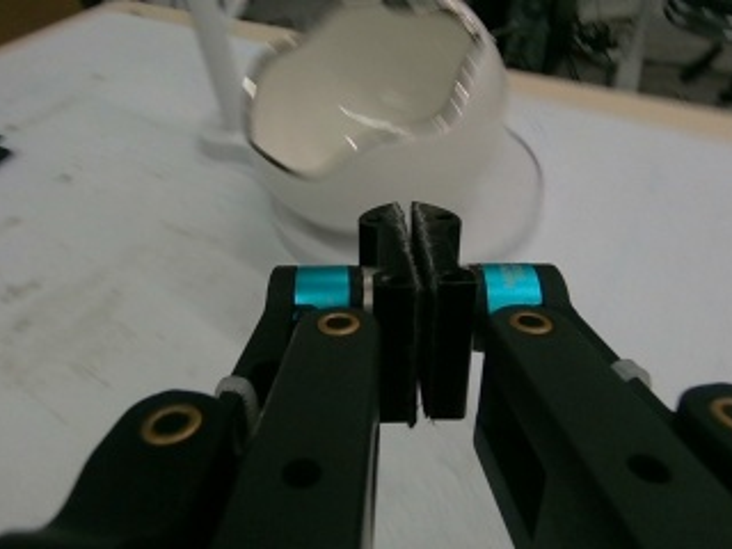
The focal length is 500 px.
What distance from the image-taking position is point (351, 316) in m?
0.078

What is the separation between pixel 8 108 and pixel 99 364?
356 mm

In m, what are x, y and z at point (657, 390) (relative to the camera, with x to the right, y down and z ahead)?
(0.124, 0.049, 0.211)

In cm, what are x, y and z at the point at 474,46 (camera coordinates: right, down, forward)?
(4.7, -9.9, 21.5)

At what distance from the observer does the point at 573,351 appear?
69 mm

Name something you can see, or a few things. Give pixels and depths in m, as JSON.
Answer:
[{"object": "bowl", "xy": [374, 104], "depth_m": 0.303}]

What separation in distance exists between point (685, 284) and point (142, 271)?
294 mm

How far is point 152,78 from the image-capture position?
47.5cm

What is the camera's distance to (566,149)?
33.5 cm

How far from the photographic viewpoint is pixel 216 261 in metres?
0.290

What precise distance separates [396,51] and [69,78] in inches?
15.09

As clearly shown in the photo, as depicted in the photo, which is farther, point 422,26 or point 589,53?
point 589,53

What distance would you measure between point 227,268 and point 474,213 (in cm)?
14.4

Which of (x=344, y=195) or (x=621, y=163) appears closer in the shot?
(x=344, y=195)

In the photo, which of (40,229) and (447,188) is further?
(40,229)

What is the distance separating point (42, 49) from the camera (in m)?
0.563

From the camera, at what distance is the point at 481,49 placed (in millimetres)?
214

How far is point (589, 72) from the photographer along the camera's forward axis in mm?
1728
